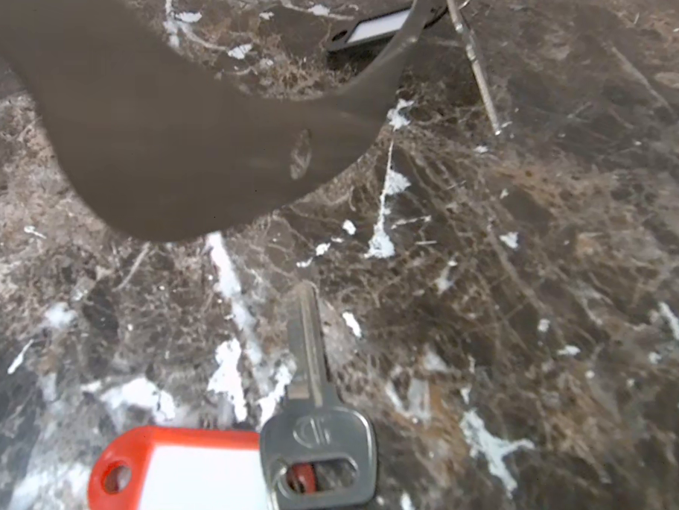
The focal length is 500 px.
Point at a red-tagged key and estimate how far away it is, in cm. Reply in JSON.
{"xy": [175, 485], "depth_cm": 10.5}
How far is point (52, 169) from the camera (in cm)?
17.6
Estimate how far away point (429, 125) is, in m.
0.164
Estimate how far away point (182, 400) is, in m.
0.121
